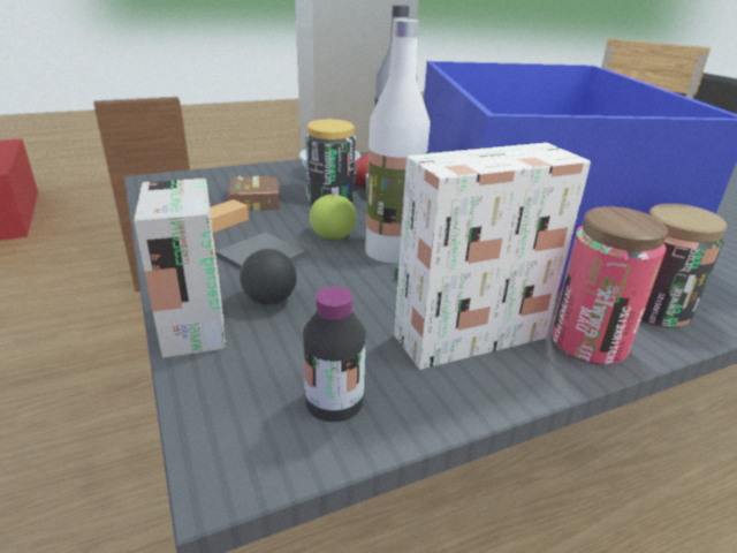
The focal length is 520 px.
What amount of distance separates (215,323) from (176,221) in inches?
4.58

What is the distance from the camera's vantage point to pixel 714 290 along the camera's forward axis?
0.690 metres

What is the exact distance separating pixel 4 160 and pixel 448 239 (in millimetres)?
2591

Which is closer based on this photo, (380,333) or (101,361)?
(380,333)

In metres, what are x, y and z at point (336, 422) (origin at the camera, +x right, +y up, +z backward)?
(-0.028, -0.130, -0.466)

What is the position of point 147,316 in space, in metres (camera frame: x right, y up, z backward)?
(-0.252, -0.045, -0.597)

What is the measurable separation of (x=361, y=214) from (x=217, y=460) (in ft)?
1.708

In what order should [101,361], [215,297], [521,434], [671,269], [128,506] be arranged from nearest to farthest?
1. [521,434]
2. [215,297]
3. [671,269]
4. [128,506]
5. [101,361]

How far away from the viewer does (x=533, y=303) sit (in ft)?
1.802

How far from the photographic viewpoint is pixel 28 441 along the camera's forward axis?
1350mm

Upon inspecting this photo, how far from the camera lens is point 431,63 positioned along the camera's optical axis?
0.870 metres

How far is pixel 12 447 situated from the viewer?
133.2cm

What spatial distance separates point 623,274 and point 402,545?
891mm

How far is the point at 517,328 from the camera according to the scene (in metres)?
0.559

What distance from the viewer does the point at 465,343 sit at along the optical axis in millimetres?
539

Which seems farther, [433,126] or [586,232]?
[433,126]

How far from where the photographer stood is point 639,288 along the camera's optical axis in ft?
1.632

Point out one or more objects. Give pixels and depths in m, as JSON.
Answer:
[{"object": "jar", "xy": [331, 159], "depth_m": 0.839}, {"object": "bottle", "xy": [334, 357], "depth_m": 0.429}]
